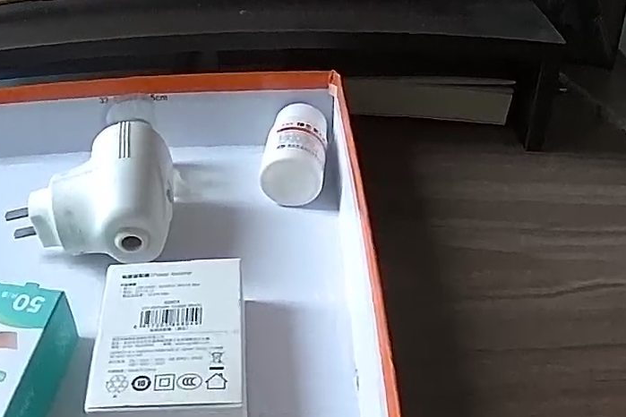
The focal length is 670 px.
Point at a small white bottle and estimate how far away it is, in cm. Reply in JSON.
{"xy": [293, 165], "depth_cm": 32.7}
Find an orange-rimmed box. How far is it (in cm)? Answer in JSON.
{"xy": [317, 339], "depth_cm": 28.7}
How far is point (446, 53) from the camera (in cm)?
35.6
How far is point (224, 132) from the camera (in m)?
0.378
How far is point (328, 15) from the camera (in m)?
0.348
